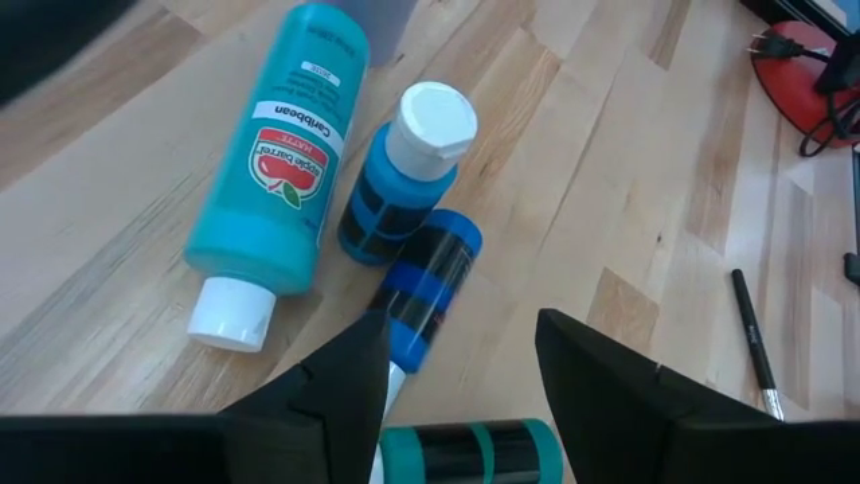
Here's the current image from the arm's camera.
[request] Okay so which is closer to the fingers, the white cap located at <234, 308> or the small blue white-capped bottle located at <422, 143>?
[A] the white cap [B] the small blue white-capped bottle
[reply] B
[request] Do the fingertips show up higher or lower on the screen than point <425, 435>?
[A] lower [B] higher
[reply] B
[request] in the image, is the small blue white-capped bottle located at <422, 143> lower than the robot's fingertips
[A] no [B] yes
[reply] A
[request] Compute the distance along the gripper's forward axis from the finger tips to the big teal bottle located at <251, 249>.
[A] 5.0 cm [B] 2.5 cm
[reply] A
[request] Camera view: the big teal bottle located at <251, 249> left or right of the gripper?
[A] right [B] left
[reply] B
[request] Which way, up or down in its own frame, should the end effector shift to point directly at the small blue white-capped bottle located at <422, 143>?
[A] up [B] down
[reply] A
